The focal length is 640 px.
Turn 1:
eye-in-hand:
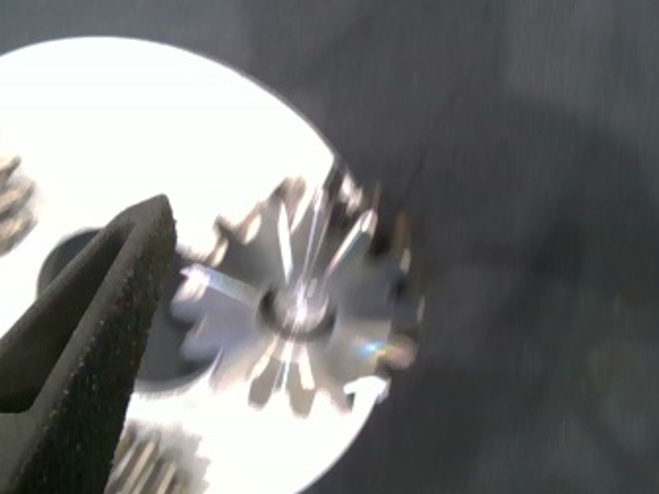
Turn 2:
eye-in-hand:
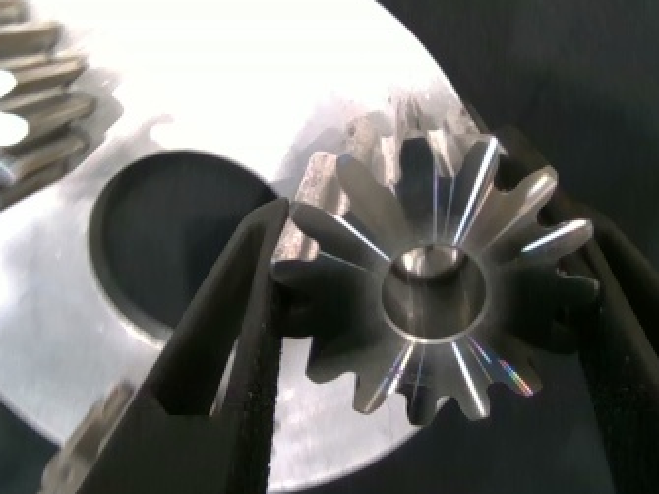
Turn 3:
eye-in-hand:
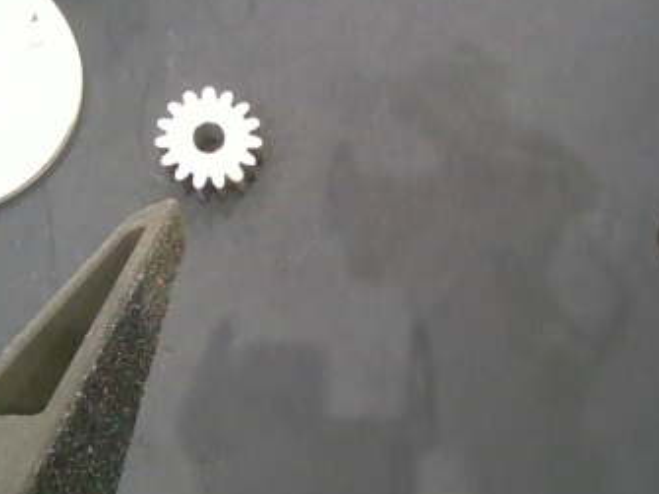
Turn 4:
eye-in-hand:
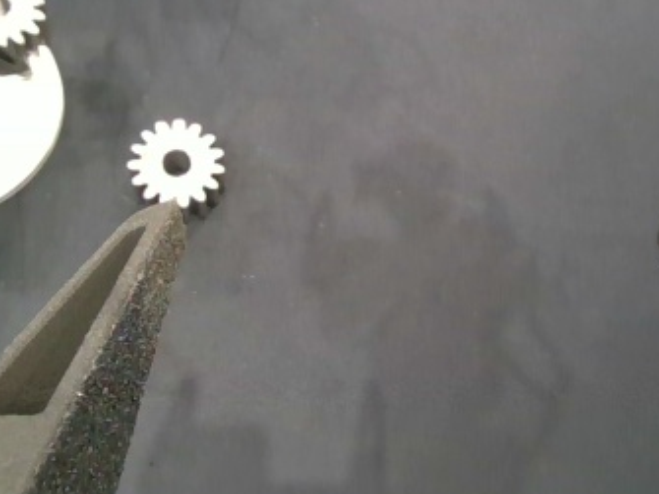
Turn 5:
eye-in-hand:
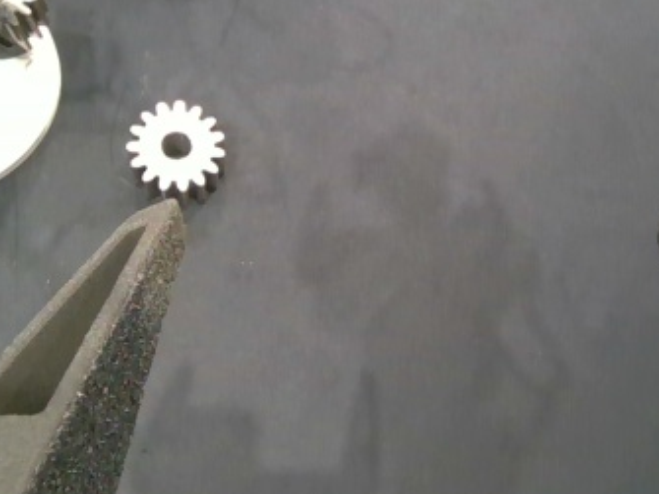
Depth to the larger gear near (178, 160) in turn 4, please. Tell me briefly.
It's 36.6 centimetres away.
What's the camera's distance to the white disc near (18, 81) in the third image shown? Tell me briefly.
I'd estimate 33.4 centimetres.
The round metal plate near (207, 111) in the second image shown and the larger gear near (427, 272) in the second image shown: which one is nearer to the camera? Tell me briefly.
That would be the larger gear.
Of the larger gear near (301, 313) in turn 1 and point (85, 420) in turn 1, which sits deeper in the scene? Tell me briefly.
The larger gear near (301, 313) in turn 1 is the more distant one.
